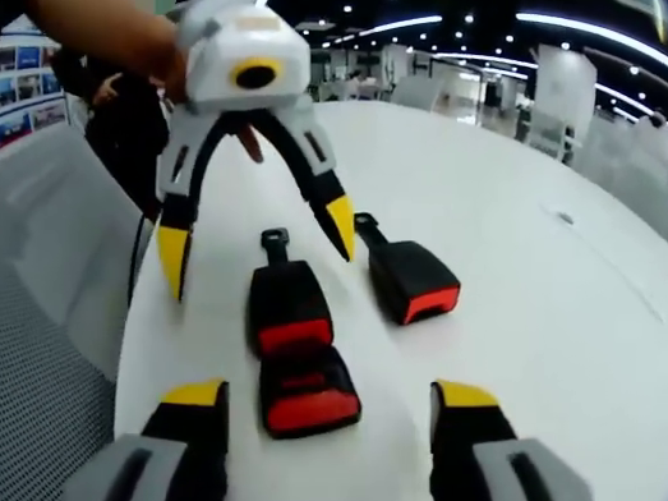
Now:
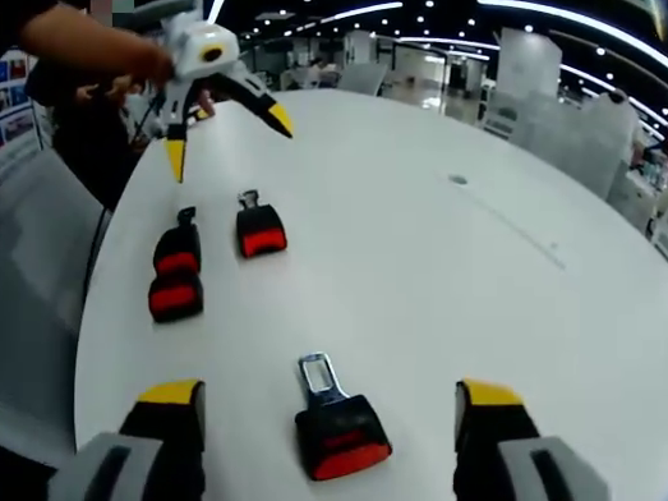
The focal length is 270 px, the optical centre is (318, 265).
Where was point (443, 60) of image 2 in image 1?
[478, 78]
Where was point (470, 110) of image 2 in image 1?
[505, 129]
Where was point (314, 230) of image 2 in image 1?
[469, 280]
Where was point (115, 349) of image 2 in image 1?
hidden
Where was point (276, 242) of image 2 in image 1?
[446, 301]
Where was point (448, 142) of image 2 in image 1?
[529, 169]
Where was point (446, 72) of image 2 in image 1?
[481, 89]
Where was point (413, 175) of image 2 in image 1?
[525, 209]
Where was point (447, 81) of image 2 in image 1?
[483, 99]
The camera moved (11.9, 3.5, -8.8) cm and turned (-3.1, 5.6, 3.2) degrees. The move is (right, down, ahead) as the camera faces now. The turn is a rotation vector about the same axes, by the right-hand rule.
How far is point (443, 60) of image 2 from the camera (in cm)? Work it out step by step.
Match in image 1: (478, 78)
Lens distortion: too large to triangulate
Estimated depth ≈ 414.9 cm
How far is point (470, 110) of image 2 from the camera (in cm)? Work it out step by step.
Match in image 1: (505, 129)
Lens distortion: too large to triangulate
Estimated depth ≈ 417.5 cm
